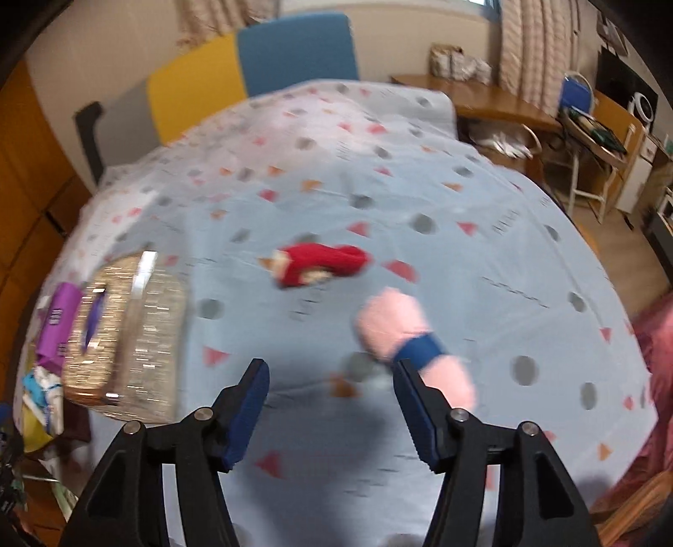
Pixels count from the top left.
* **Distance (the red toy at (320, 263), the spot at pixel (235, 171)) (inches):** 14.3
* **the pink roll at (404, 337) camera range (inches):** 7.9
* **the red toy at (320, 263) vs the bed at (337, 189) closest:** red toy
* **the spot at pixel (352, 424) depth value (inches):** 7.9
